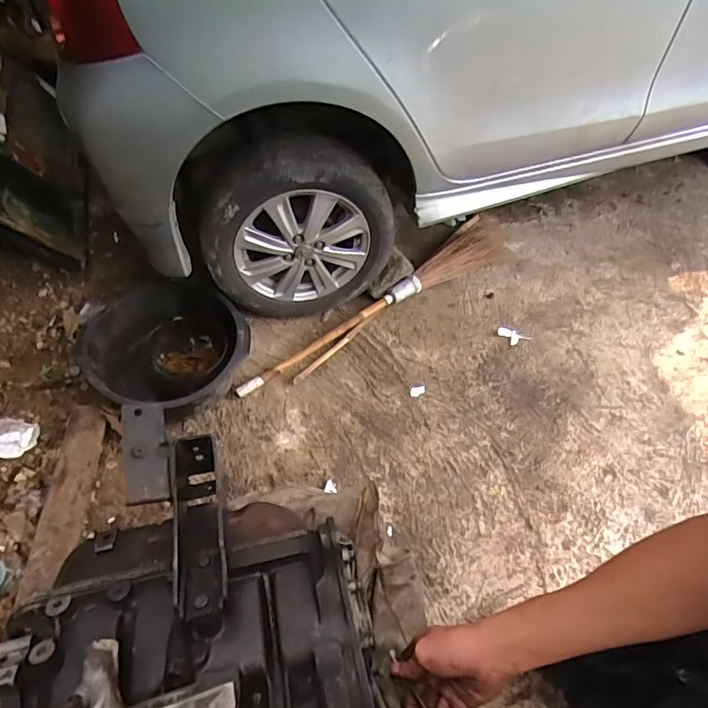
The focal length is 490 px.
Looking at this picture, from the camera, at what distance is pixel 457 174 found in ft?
4.588

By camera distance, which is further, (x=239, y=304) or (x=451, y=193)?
(x=239, y=304)

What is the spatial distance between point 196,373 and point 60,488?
45.3cm

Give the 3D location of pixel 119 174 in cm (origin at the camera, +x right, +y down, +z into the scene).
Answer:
(-56.1, -42.9, 118.2)

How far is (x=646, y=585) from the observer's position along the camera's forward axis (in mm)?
410

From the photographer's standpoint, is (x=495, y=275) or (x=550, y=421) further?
(x=495, y=275)

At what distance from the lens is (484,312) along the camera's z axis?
1622 millimetres

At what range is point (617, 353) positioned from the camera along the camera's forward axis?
4.947 ft

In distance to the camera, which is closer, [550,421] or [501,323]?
[550,421]

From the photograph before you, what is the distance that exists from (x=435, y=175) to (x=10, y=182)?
1.340 m

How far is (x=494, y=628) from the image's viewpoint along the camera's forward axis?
461 millimetres

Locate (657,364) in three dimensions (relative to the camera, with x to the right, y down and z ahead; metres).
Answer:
(0.904, 0.030, 1.475)

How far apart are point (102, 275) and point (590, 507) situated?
1.676m

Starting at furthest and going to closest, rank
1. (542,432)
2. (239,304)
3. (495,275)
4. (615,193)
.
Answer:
1. (615,193)
2. (495,275)
3. (239,304)
4. (542,432)

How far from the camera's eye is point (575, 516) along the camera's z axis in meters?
1.252

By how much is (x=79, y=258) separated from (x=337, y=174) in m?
0.992

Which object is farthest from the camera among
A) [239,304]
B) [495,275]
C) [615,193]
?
[615,193]

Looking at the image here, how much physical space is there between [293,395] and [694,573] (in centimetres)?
119.9

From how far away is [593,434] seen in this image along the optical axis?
137.0 centimetres

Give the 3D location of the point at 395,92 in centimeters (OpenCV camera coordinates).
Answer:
(9.5, -59.4, 112.3)

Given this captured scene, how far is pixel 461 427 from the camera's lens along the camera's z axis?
1.411m

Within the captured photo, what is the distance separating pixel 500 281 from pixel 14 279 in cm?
163.7

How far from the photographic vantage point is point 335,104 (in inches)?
44.56
